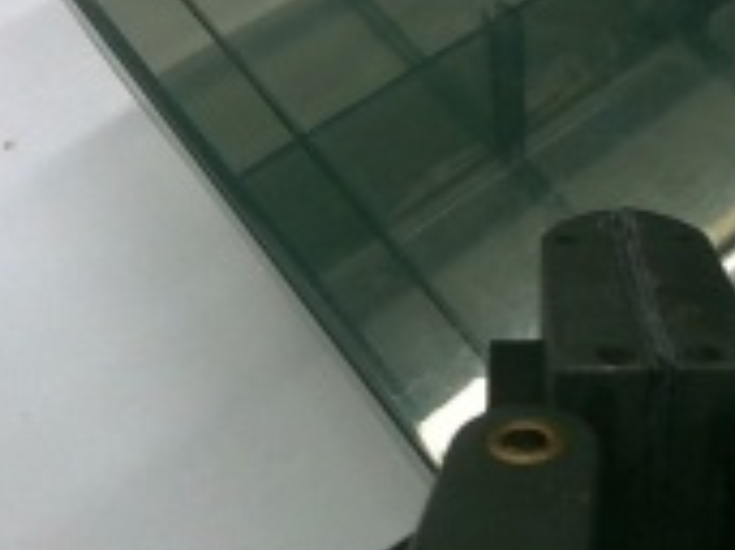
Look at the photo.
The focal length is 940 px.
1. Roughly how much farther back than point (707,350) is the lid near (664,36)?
~4.2 inches
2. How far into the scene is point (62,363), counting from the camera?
~7.2 inches
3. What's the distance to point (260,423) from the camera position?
~6.7 inches
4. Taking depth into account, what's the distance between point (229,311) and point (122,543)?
~1.7 inches
